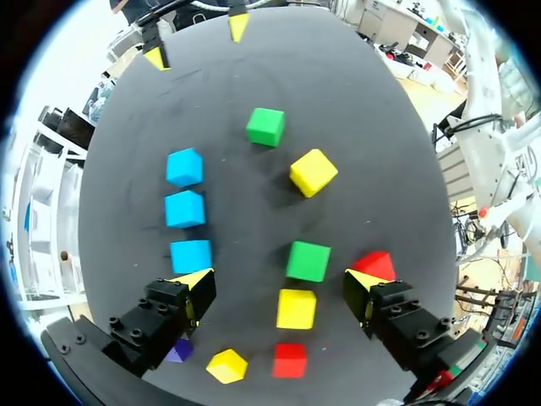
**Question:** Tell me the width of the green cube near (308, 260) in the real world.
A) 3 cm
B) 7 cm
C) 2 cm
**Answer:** A

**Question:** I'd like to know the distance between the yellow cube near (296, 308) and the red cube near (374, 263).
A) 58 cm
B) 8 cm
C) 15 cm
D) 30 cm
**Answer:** B

